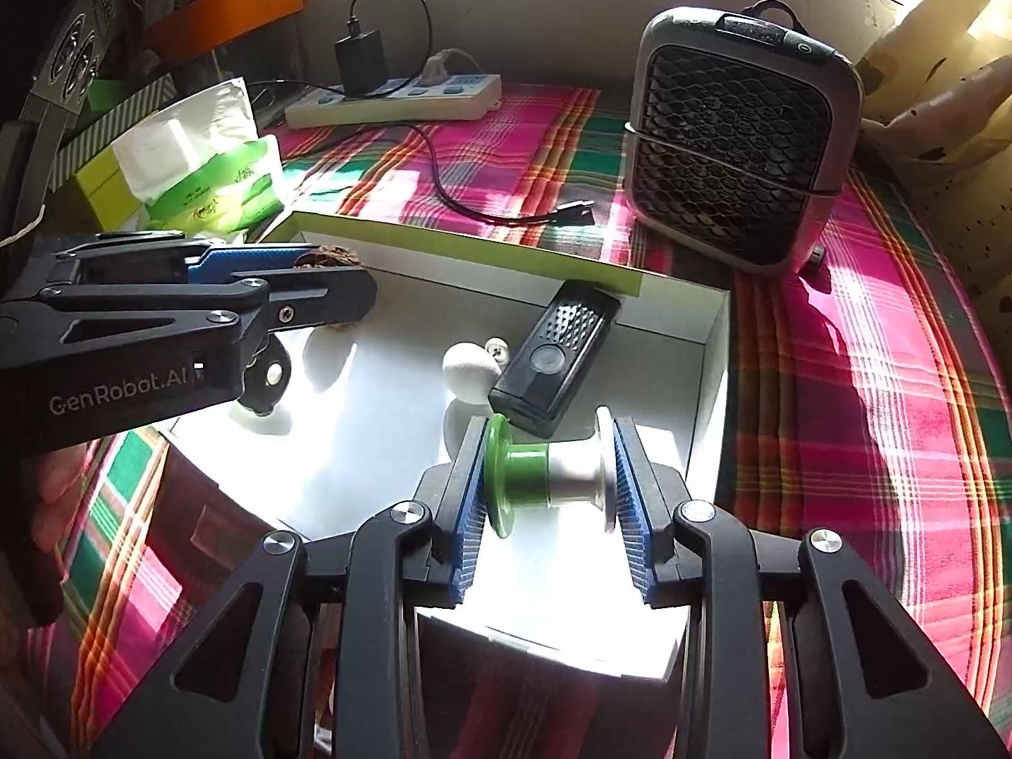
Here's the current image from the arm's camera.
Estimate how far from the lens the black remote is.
Approximately 6.1 in
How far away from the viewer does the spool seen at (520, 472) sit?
Approximately 3.9 in
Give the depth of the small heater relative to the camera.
Approximately 6.7 in
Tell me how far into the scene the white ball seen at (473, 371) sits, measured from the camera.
Approximately 6.3 in
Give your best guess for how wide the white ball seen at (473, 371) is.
Approximately 0.9 in
